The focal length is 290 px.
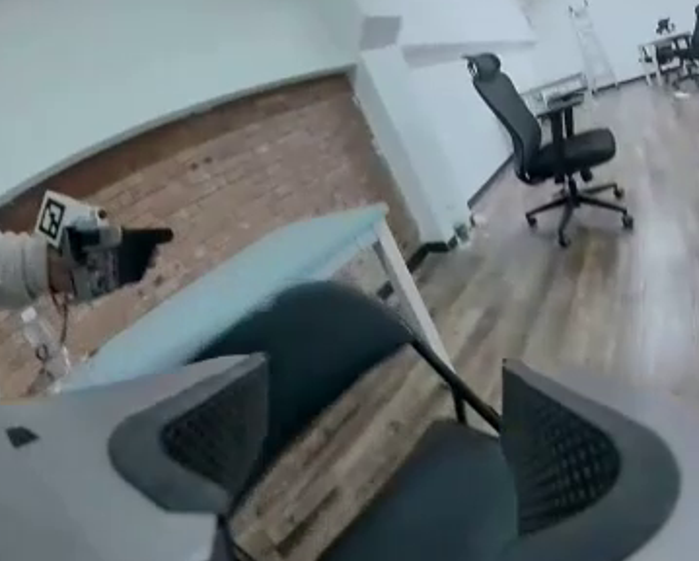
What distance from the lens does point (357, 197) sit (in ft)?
5.869

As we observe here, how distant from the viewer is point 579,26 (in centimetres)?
349.2

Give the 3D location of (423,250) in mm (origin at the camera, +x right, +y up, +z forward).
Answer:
(554, 217, 2161)

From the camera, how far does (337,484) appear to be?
102.2 cm

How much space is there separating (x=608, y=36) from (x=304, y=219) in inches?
279.66

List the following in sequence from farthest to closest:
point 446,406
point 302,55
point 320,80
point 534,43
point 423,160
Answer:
point 534,43 → point 423,160 → point 320,80 → point 302,55 → point 446,406

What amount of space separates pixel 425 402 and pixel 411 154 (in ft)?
4.755

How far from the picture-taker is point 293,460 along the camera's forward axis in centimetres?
122.2

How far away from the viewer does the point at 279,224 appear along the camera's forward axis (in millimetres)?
1509

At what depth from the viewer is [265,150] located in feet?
4.669

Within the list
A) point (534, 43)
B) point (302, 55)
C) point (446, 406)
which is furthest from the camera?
point (534, 43)

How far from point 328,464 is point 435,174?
179.3 centimetres

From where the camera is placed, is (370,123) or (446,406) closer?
(446,406)

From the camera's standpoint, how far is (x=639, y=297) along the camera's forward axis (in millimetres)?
880

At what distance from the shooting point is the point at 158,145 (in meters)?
1.122

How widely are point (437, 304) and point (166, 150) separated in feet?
5.145

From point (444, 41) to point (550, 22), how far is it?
474.2 cm

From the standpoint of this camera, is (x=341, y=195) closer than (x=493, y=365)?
No

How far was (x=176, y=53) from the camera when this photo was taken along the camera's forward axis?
0.979 m

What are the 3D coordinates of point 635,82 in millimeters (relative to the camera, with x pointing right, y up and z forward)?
(5783, 3687, 3444)

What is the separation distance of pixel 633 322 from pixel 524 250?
32.51 inches

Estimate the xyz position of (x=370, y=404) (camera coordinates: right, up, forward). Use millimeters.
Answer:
(86, -540, 1278)

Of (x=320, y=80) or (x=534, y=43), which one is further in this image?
(x=534, y=43)
